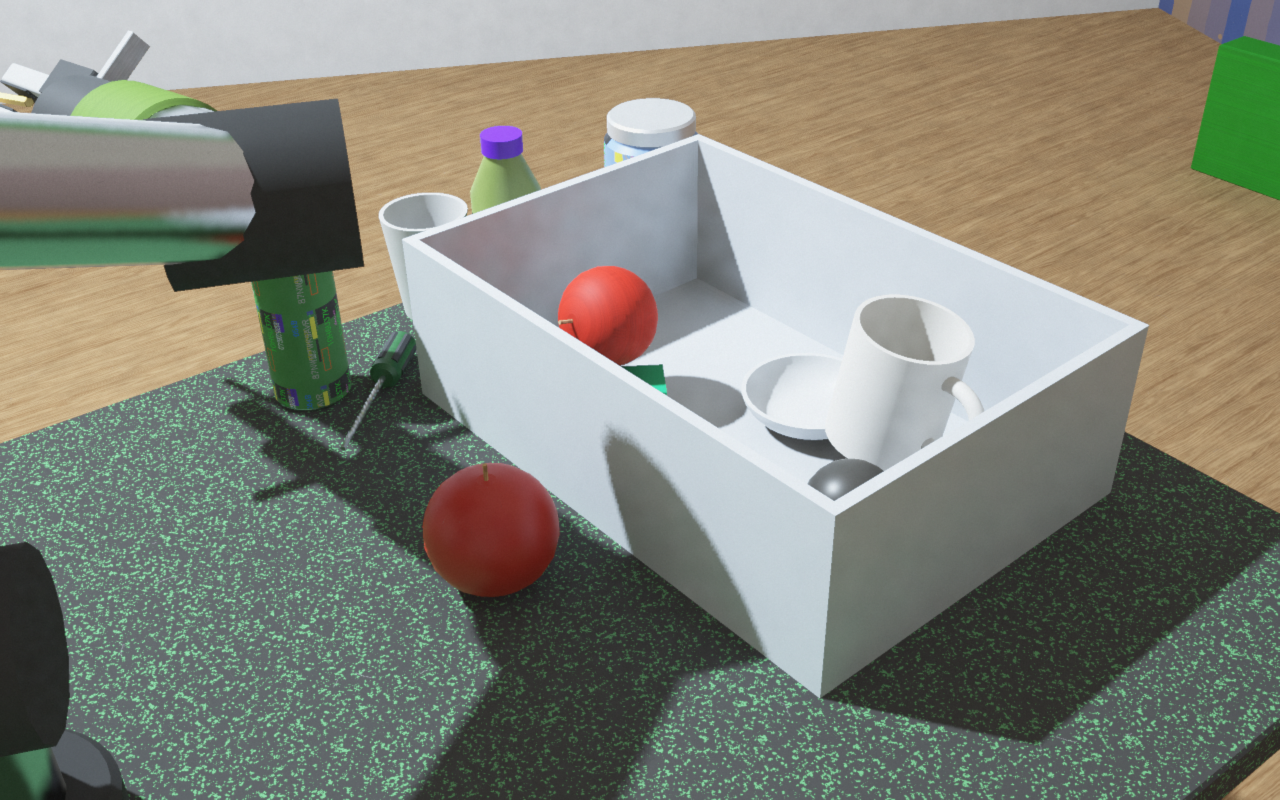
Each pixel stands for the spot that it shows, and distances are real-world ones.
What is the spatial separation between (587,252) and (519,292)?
6.3cm

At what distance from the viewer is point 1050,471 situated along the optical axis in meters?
0.739

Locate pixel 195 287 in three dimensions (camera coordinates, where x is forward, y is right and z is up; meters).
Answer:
(0.627, -0.213, 0.054)

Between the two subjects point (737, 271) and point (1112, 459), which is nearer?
point (1112, 459)

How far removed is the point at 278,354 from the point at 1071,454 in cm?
50.7

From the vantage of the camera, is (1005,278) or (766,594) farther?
(1005,278)

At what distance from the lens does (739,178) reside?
957 mm

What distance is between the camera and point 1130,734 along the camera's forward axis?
648 mm

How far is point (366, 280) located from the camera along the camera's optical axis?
2.825 m

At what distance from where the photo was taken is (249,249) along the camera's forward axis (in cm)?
61.0

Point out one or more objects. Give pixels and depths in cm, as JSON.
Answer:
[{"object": "screwdriver", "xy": [386, 371], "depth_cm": 91.0}, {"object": "can", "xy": [303, 340], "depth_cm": 86.4}]

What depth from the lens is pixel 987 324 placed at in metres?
0.825

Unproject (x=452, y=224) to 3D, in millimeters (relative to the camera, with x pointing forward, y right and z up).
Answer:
(866, -124, 116)

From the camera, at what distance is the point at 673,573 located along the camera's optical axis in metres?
0.740

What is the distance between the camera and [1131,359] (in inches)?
29.39

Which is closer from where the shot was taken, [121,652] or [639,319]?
[121,652]

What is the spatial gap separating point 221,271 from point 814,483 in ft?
1.113

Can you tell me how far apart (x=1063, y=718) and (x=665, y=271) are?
482 mm
